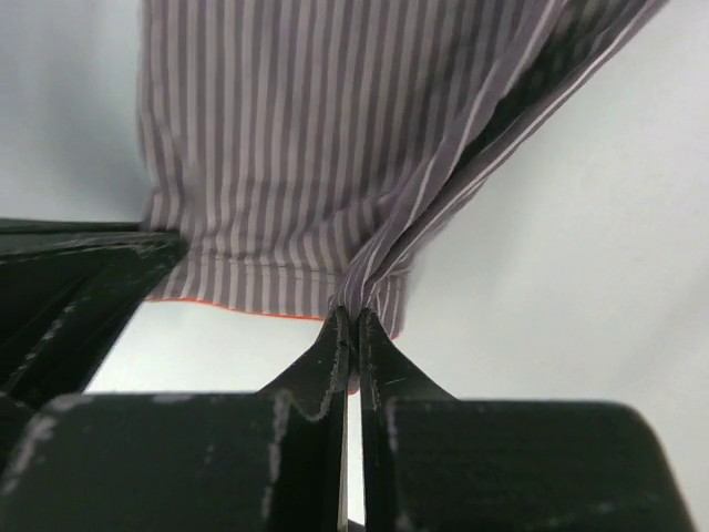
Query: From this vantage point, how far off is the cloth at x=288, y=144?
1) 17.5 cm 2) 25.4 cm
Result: 1) 17.5 cm
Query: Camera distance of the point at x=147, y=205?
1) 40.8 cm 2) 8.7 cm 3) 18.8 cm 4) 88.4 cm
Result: 3) 18.8 cm
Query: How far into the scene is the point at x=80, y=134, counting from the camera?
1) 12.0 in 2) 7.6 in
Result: 2) 7.6 in
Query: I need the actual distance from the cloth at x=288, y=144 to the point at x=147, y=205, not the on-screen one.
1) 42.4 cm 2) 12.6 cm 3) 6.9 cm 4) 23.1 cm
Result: 3) 6.9 cm
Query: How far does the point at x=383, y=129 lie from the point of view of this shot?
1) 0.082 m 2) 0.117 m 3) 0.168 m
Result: 3) 0.168 m
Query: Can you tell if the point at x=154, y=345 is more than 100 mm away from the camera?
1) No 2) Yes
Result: 2) Yes
